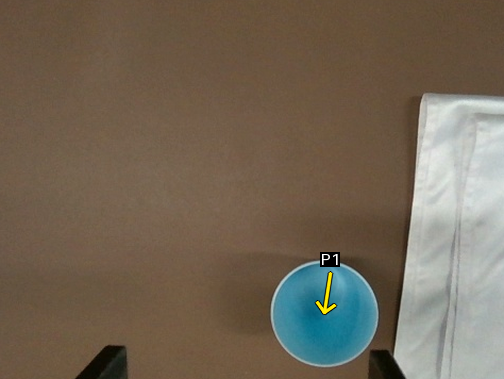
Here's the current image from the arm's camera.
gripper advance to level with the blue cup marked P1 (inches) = 8.2
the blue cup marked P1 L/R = right
